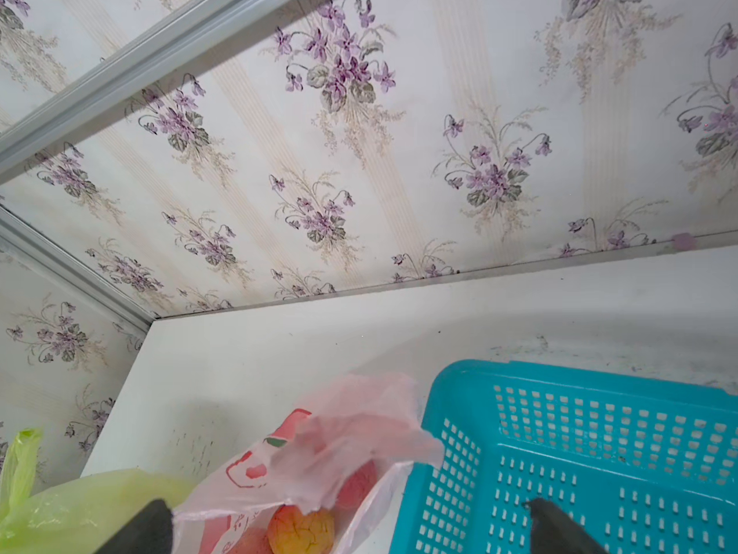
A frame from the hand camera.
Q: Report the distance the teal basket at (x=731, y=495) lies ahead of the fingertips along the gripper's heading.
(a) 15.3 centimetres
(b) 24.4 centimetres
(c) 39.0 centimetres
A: (a) 15.3 centimetres
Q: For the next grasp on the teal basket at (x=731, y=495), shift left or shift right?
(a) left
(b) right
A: (b) right
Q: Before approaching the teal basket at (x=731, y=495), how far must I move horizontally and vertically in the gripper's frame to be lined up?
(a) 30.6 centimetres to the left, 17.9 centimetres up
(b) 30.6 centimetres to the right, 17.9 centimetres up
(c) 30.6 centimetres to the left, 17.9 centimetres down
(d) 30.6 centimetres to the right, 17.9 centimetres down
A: (d) 30.6 centimetres to the right, 17.9 centimetres down
